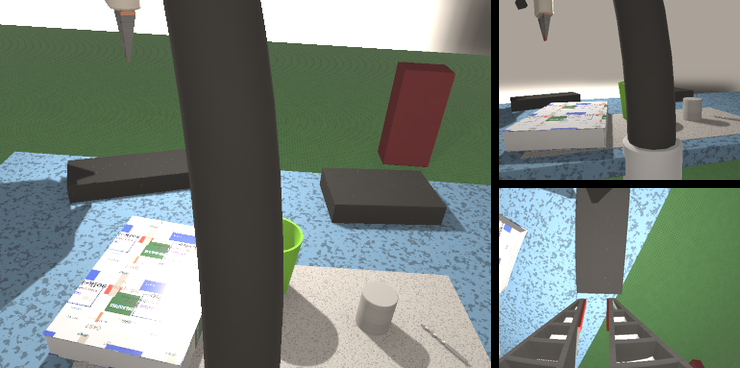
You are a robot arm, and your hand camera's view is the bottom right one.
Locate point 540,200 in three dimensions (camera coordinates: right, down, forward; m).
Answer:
(-0.161, -0.161, 0.284)

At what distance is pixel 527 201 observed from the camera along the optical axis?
28.1 centimetres

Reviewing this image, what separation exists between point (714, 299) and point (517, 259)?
152.6 centimetres

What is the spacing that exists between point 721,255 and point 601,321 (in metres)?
1.21

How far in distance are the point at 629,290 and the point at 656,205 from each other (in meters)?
0.94

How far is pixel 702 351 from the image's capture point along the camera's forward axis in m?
1.64

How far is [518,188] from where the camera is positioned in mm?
266

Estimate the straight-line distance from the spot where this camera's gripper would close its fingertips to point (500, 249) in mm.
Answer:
295

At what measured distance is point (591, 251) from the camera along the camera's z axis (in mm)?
303

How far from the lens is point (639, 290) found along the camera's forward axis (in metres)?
1.22

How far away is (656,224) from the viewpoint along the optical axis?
1038mm

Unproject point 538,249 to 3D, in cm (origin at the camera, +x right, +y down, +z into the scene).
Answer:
(-17.6, -6.2, 32.5)

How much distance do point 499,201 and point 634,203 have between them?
30.2cm

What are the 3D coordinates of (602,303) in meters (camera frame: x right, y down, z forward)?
(-0.042, 0.061, 0.392)

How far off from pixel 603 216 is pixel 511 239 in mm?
193

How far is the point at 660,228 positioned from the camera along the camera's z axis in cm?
105.0

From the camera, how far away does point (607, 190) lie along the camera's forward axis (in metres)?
0.26

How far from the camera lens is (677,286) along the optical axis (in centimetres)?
124.1
